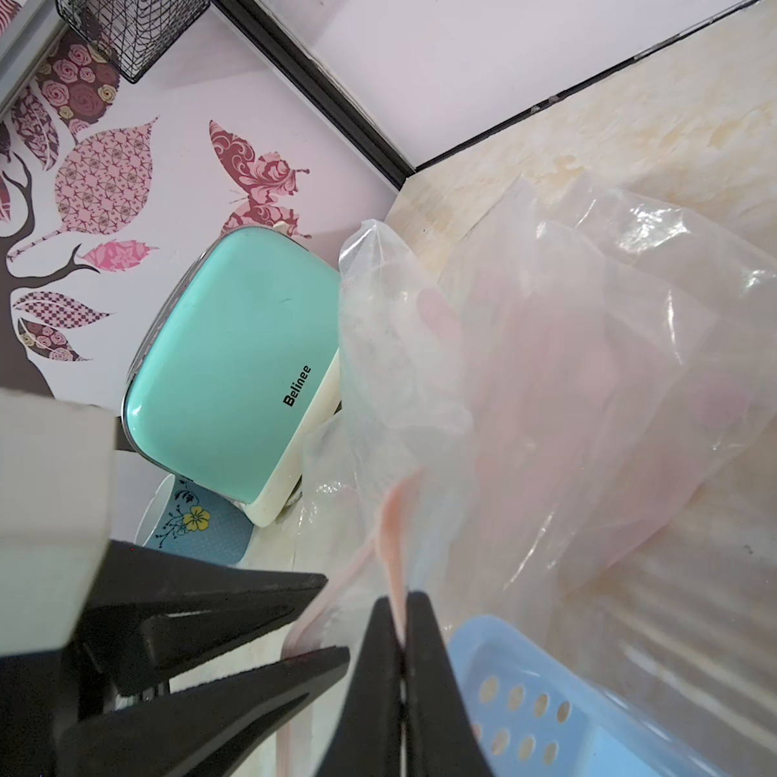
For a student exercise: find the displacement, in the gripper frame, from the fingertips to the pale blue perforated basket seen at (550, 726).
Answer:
I can touch the pale blue perforated basket with my fingertips by moving 56 millimetres right, 101 millimetres down and 32 millimetres forward.
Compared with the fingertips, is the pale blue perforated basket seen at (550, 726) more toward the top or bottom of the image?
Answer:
The pale blue perforated basket seen at (550, 726) is closer to the bottom edge than the fingertips.
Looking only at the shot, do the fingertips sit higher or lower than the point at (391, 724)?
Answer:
The fingertips are higher in the shot.
